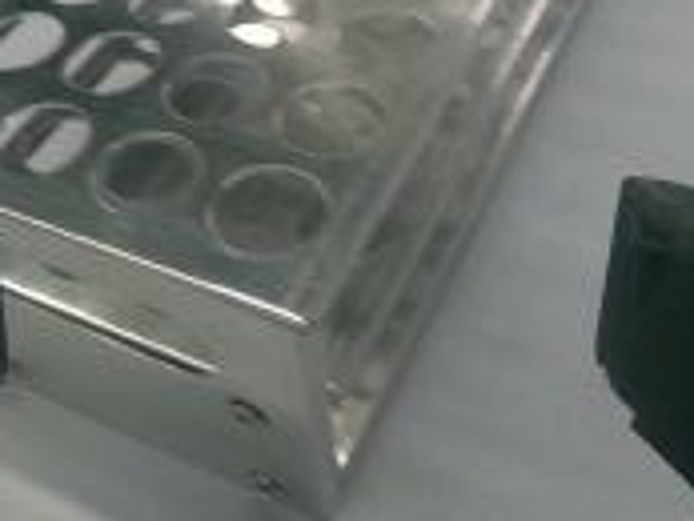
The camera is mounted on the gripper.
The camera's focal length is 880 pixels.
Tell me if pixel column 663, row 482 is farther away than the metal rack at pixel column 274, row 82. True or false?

True.

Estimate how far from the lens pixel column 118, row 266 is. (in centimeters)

About 14.2cm.

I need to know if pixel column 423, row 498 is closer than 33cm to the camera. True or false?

True.

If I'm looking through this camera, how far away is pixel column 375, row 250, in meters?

0.166m, roughly.

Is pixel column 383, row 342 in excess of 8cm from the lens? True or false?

True.

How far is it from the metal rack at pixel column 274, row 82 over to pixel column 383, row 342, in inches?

Looks like 2.5in.

